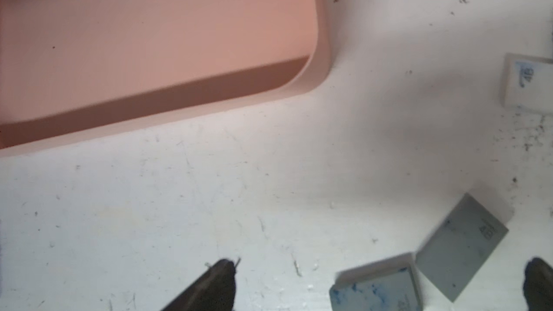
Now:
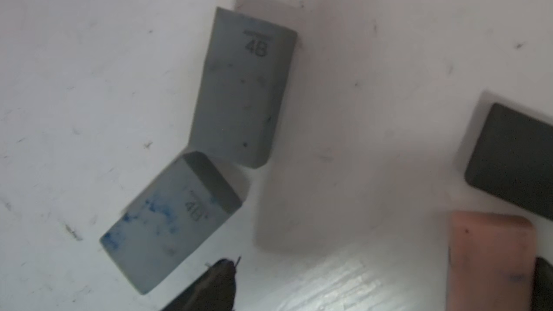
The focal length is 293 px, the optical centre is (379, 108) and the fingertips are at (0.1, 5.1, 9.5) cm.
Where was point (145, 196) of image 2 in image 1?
[372, 280]
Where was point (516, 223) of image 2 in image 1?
out of view
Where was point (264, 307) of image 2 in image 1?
out of view
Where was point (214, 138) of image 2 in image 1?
[434, 270]
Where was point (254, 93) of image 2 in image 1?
[473, 257]
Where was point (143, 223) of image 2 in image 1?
[364, 298]
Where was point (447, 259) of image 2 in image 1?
out of view
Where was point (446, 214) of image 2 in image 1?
out of view
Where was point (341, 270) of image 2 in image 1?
out of view
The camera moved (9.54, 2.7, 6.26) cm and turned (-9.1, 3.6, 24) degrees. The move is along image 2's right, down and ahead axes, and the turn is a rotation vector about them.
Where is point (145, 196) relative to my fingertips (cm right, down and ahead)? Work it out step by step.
In image 1: (372, 280)
Lens distortion: small
Corrected for the turn = (372, 280) rotated by (9.1, -3.6, -24) degrees = (411, 216)
Shift in x = 411 - 145 = 266 px
Pixels from centre = 411 - 379 = 32 px
Depth = (focal length * move right - pixels from centre * move ahead) / shift = (293 * 9.54 - 32 * 6.26) / 266 = (2795.22 - 200.32) / 266 = 2594.9 / 266 = 9.8 cm
Right of the camera: about -7.8 cm
Down from the camera: about 2.7 cm
From the fingertips = (right, down, depth) - fingertips = (-7.8, 2.7, 9.8) - (0.1, 5.1, 9.5) = (-7.9, -2.4, 0.3) cm
Would the fingertips close on that exact spot? no
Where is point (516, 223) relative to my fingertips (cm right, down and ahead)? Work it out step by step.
In image 1: out of view, so can't triangulate
Depth by eye: about 9.0 cm
Right of the camera: about 4.2 cm
Down from the camera: about 3.3 cm
From the fingertips = (right, down, depth) - fingertips = (4.2, 3.3, 9.0) - (0.1, 5.1, 9.5) = (4.1, -1.8, -0.5) cm
Would the fingertips close on that exact spot? no
